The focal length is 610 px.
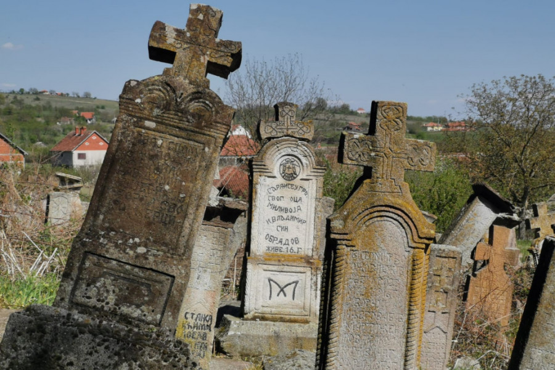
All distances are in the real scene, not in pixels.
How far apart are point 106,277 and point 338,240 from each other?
5.89 feet

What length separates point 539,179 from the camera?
24750 mm

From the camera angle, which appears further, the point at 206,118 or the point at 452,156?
the point at 452,156

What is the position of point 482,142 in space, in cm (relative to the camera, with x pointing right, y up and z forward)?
(891, 183, 2630)

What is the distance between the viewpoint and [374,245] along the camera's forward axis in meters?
4.88

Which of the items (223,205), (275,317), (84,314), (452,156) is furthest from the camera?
(452,156)

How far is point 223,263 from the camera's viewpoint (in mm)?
6594

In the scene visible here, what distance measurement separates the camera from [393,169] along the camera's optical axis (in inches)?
195

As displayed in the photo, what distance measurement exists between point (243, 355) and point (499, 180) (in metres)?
20.4

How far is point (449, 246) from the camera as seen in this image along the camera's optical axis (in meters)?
6.73

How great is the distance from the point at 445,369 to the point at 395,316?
2.29 m

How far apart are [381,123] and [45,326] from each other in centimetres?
297

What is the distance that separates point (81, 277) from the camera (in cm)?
430

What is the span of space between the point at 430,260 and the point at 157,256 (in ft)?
11.6

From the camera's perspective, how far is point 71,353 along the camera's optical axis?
3518 millimetres

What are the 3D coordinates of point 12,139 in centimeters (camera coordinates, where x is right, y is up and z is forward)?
(-519, 89, 1184)

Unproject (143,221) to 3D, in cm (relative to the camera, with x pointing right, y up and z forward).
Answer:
(-97, -27, 439)

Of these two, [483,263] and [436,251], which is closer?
[436,251]

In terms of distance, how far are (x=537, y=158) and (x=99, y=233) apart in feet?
77.7

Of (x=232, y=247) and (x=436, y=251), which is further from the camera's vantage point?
(x=232, y=247)

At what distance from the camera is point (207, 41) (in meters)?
4.70

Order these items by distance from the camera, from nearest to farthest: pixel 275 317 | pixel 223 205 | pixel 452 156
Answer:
pixel 223 205, pixel 275 317, pixel 452 156

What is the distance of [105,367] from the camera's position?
354 centimetres
